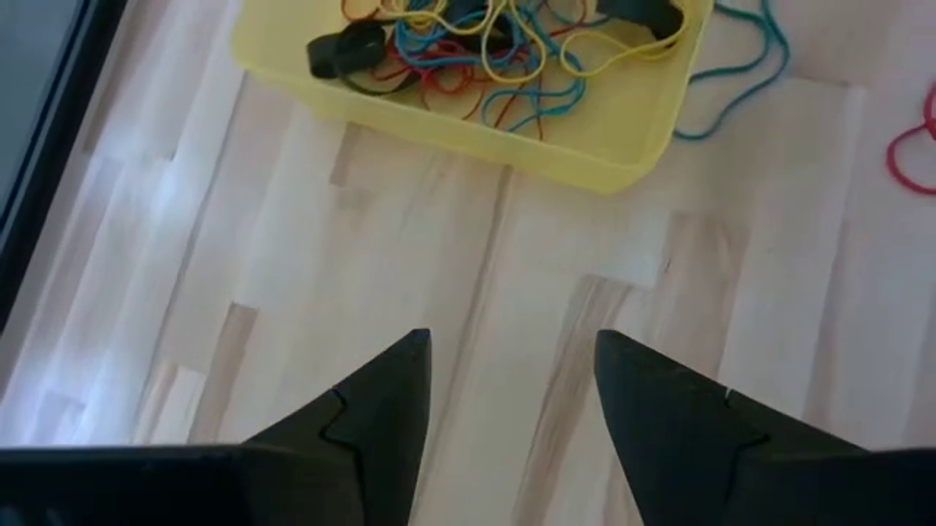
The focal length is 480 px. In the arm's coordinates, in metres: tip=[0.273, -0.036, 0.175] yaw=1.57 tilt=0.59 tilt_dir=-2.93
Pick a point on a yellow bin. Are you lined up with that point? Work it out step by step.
Yellow bin: at (635, 116)
Going straight down, the gripper lands at: (532, 365)
Error right in the image ≈ 0.067 m
Error up in the image ≈ 0.147 m
Image right, in the arm's axes = (cos(yaw), sin(yaw)) = (cos(1.57), sin(1.57)) = (0.001, 1.000)
Image up, in the arm's axes = (-sin(yaw), cos(yaw)) = (-1.000, 0.001)
Move = error right · image right + error up · image up = 0.067 · (0.001, 1.000) + 0.147 · (-1.000, 0.001) = (-0.147, 0.067) m
Goal = tip + move = (0.273, -0.036) + (-0.147, 0.067) = (0.126, 0.031) m
Distance to move = √((-0.147)² + 0.067²) = 0.162 m
Lined up (within 0.02 m)? 0.162 ≥ 0.02, so no
